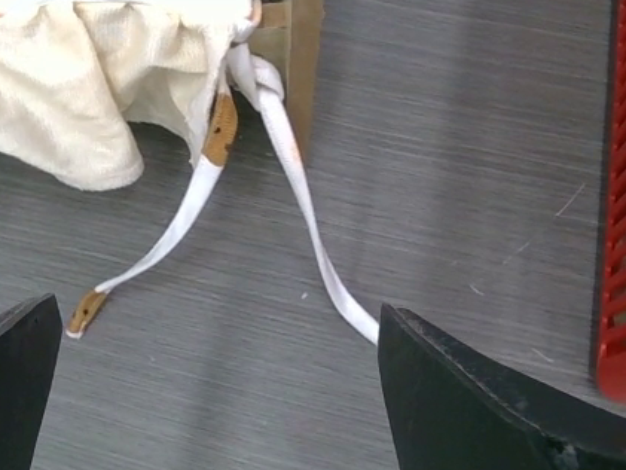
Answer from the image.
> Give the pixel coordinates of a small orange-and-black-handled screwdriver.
No small orange-and-black-handled screwdriver in this image
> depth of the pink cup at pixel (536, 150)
Not visible
